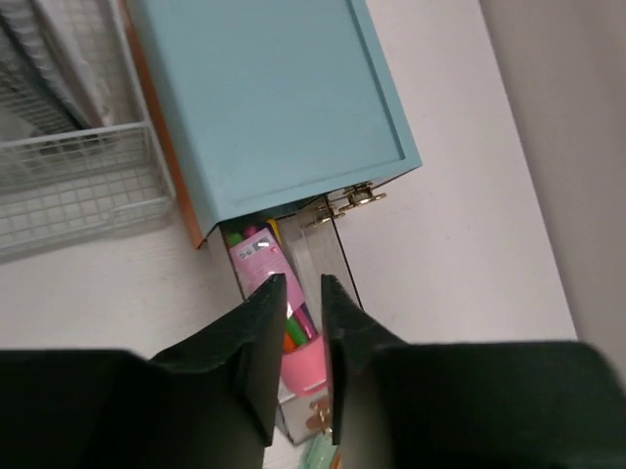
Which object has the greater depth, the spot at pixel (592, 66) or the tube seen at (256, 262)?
Looks like the spot at pixel (592, 66).
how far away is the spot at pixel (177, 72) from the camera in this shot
I'd say 23.1 centimeters.
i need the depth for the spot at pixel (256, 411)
The camera is 8.0 centimeters from the spot at pixel (256, 411).
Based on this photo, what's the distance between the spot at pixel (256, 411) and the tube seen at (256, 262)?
Around 18.0 centimeters, point to point.
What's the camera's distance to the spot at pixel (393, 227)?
Maybe 44.9 centimeters.
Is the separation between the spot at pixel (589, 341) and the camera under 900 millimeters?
Yes.
